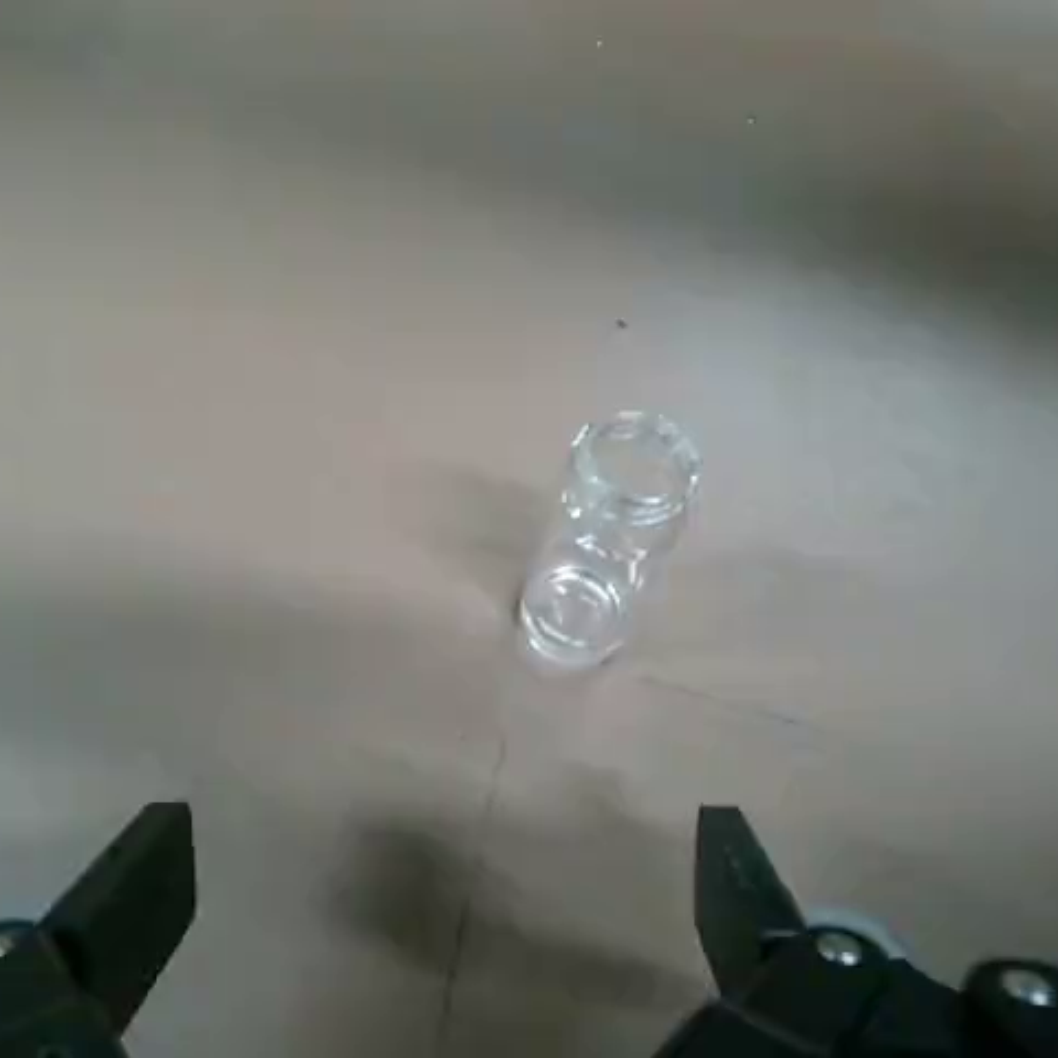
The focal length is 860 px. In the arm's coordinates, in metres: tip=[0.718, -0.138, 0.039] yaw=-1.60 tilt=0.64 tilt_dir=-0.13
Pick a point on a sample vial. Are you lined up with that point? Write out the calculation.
Sample vial: at (609, 541)
Spot straight below the gripper: (447, 853)
Error right in the image ≈ 0.036 m
Error up in the image ≈ 0.069 m
Image right, in the arm's axes = (cos(yaw), sin(yaw)) = (cos(-1.60), sin(-1.60)) = (-0.029, -1.000)
Image up, in the arm's axes = (-sin(yaw), cos(yaw)) = (1.000, -0.029)
Move = error right * image right + error up * image up = 0.036 * (-0.029, -1.000) + 0.069 * (1.000, -0.029) = (0.068, -0.038) m
New position = tip + move = (0.718, -0.138) + (0.068, -0.038) = (0.786, -0.176) m
Length of the move = sqrt(0.068^2 + (-0.038)^2) = 0.078 m
Lined up (within 0.02 m)? 0.078 >= 0.02, so no
